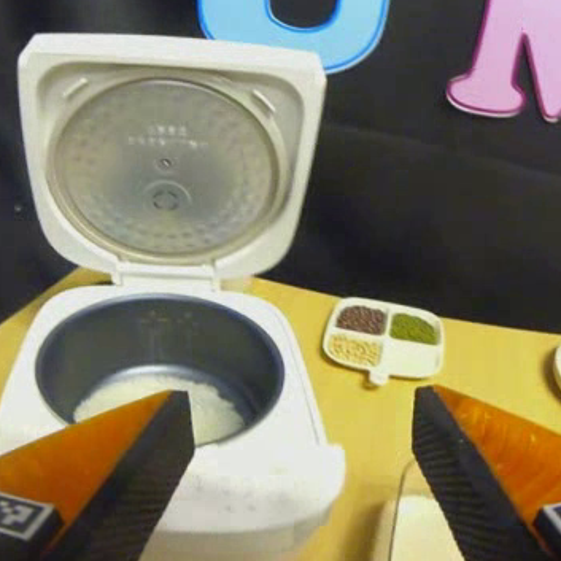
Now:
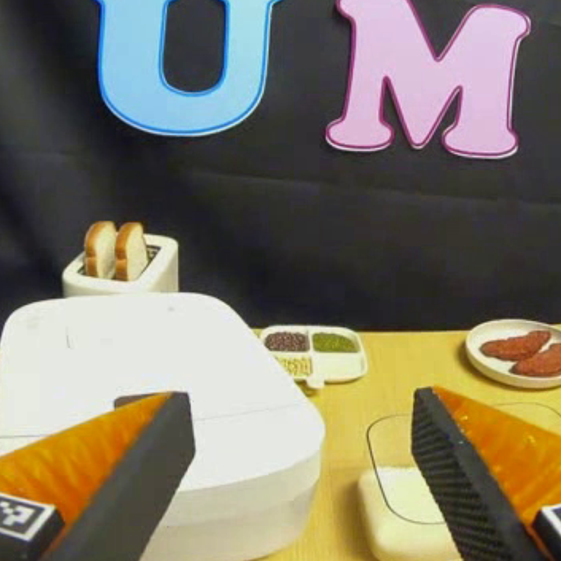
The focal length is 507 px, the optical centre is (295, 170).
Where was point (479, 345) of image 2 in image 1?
out of view
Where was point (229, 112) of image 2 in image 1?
[341, 52]
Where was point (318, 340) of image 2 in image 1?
[397, 323]
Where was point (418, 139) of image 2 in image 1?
[553, 110]
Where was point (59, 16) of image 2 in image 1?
out of view
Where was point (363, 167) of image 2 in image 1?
[485, 134]
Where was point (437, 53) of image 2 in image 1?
out of view
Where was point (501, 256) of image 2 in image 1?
out of view
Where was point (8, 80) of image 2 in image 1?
[102, 5]
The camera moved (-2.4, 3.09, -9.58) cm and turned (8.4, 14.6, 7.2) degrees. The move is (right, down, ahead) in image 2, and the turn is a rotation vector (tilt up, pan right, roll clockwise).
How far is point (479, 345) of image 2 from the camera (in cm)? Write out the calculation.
Same point in image 1: out of view, so can't triangulate
Depth by eye ≈ 69.8 cm
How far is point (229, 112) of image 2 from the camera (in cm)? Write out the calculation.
Same point in image 1: (341, 52)
Lens distortion: too large to triangulate
Depth by eye ≈ 77.0 cm
